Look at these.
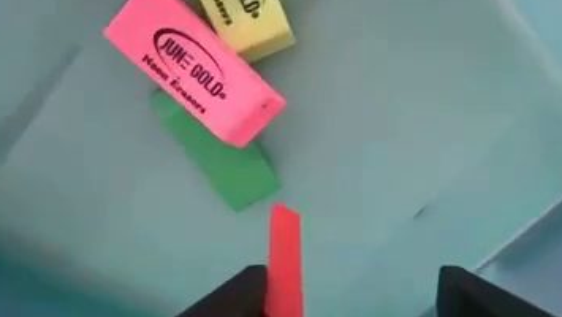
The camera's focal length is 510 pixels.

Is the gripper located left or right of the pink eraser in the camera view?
right

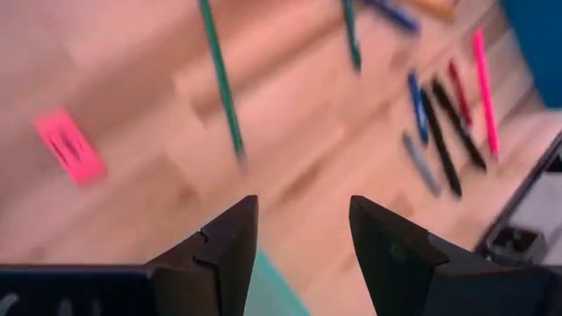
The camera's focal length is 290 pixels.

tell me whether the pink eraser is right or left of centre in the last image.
left

